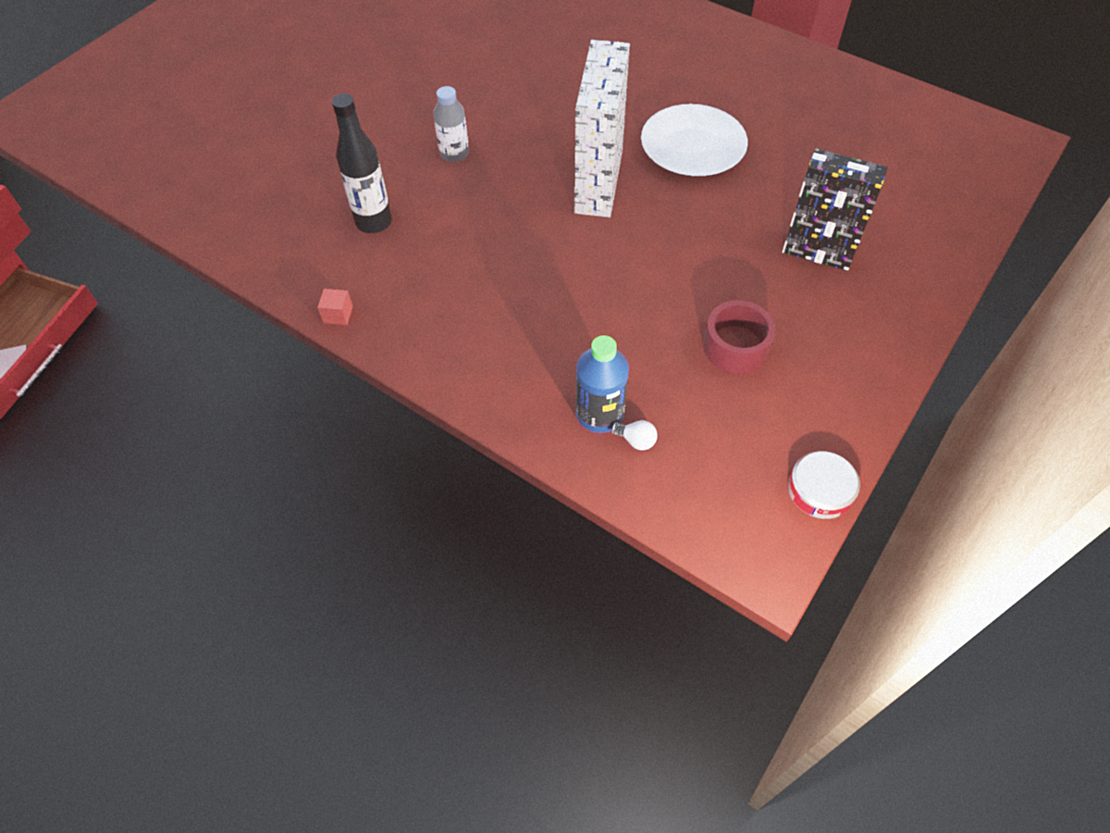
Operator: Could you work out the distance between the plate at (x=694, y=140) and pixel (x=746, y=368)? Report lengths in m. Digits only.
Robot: 0.49
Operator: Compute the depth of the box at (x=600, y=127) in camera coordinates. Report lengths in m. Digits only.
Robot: 1.26
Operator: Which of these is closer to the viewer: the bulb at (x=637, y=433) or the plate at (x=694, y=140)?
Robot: bulb
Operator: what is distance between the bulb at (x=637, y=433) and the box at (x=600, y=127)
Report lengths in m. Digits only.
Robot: 0.46
